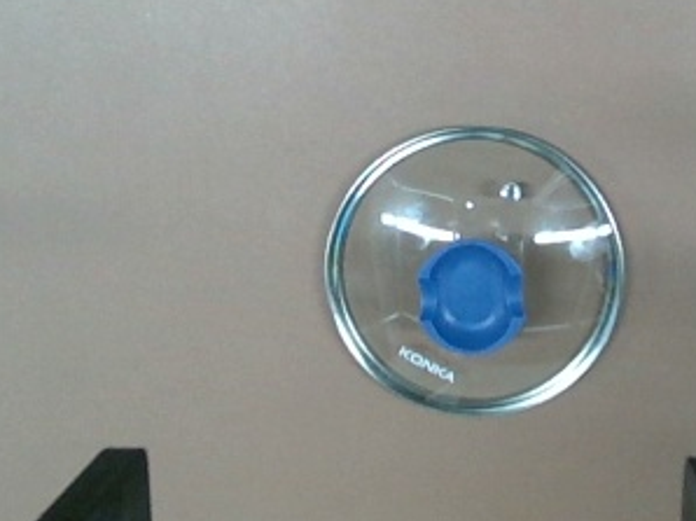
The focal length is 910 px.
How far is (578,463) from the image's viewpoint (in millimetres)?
550

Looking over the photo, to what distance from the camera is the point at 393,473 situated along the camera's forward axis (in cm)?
57.0

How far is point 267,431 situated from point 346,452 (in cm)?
5.0

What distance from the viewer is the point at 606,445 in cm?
54.5

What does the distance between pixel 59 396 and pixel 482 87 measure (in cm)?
31.8

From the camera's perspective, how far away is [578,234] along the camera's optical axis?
20.37 inches

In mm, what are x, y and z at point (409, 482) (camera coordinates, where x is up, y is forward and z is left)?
(-135, 569, -40)

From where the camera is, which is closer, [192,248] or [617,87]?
[617,87]

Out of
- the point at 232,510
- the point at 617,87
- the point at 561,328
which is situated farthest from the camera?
the point at 232,510

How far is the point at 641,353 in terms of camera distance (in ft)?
1.734

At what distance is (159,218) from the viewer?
554 mm

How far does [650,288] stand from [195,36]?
0.302 meters

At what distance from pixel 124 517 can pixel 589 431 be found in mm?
437

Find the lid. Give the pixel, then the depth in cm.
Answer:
(472, 274), 47.4 cm

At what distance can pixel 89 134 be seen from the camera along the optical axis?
21.61 inches

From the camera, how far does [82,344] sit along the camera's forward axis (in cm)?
58.0

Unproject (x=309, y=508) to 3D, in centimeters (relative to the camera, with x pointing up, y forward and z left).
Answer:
(-15.1, 58.3, 2.1)

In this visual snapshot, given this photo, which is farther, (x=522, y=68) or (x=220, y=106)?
(x=220, y=106)
